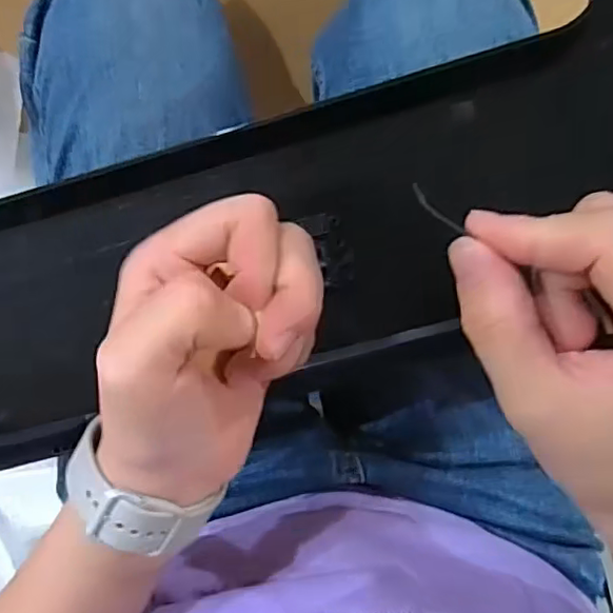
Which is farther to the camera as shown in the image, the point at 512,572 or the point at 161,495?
the point at 512,572

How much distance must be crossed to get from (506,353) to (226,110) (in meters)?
0.24

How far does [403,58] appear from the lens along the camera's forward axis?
0.34m

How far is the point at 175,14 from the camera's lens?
1.126 ft

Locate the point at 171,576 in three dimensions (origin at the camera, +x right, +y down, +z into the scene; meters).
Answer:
(-0.070, 0.138, 0.304)

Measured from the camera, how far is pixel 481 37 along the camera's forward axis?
336 millimetres

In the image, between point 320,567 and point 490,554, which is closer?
point 320,567

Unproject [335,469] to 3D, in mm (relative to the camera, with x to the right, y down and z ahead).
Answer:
(15, 90, 336)

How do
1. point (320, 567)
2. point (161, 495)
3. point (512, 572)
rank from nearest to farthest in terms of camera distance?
point (161, 495) < point (320, 567) < point (512, 572)

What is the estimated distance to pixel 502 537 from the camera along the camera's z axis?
13.93 inches

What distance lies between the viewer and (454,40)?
334 mm

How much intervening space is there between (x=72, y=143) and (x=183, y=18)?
0.09 meters

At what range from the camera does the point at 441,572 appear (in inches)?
12.13

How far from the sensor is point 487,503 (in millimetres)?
355

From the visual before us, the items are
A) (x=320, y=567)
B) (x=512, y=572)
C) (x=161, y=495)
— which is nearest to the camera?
(x=161, y=495)

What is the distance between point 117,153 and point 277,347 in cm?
19.2

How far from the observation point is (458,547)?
330 mm

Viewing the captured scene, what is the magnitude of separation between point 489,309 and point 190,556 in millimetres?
213

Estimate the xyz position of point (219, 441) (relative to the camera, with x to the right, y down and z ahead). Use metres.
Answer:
(-0.033, 0.050, 0.222)

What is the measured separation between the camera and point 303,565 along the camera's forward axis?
29.7 centimetres

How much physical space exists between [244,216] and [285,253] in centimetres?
1.8
